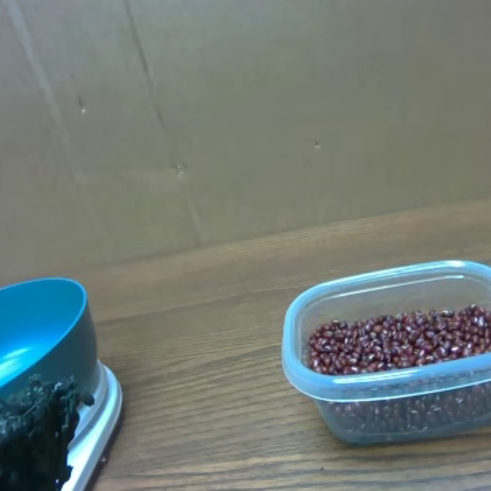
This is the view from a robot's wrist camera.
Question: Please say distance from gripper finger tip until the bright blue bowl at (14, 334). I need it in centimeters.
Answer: 39.1 cm

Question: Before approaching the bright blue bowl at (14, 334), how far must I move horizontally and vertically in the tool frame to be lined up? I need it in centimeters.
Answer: 25.1 cm to the left; 16.6 cm down

